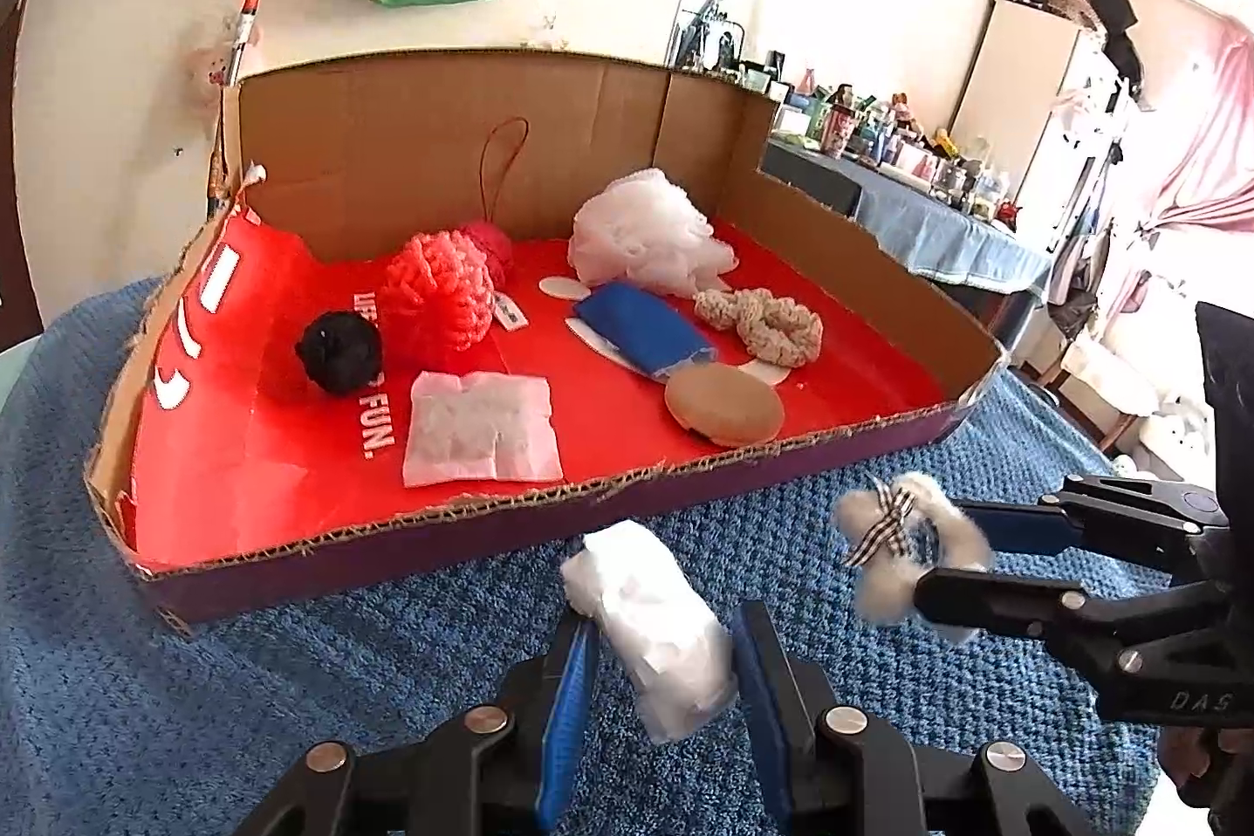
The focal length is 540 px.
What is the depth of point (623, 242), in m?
0.282
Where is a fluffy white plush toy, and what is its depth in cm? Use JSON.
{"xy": [877, 519], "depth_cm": 16.1}
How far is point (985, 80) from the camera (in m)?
1.399
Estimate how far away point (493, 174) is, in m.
0.298
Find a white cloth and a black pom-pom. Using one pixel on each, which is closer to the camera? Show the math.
White cloth: at (625, 583), depth ≈ 11.3 cm
Black pom-pom: at (339, 350), depth ≈ 17.6 cm
Depths: 11.3 < 17.6
Closer: white cloth
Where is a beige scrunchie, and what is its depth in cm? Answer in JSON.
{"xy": [780, 331], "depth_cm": 28.6}
